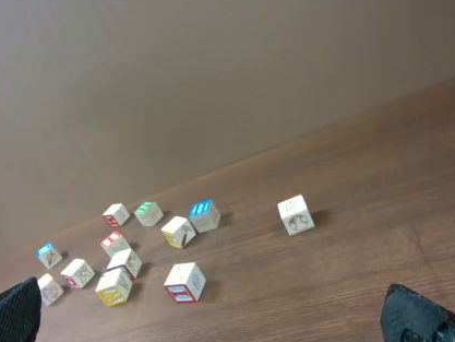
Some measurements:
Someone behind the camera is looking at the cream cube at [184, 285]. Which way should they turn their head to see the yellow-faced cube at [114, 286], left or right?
left

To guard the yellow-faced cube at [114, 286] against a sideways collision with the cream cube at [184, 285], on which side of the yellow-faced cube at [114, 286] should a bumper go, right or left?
right

